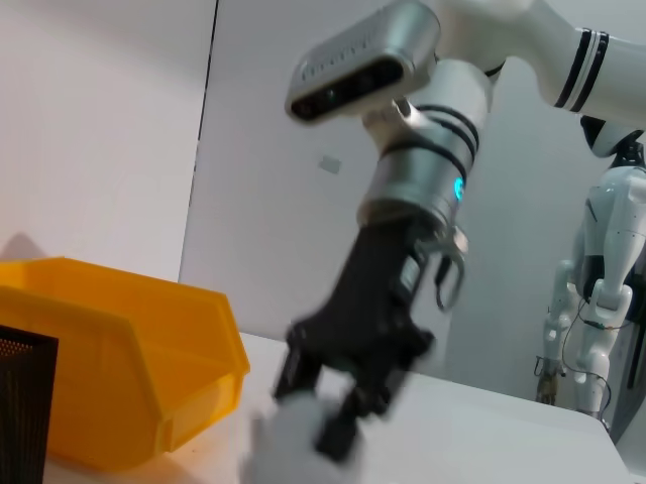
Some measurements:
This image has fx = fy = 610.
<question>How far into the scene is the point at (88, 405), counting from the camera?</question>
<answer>approximately 43.5 cm</answer>
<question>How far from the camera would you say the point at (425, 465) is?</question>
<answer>approximately 54.1 cm</answer>
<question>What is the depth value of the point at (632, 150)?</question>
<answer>approximately 186.4 cm</answer>
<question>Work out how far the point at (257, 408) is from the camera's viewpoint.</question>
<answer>approximately 60.5 cm</answer>
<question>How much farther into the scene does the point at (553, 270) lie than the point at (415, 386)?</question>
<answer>approximately 168.1 cm</answer>
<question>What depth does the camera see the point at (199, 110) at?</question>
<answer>approximately 87.6 cm</answer>
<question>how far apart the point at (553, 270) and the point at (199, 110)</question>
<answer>approximately 192.9 cm</answer>
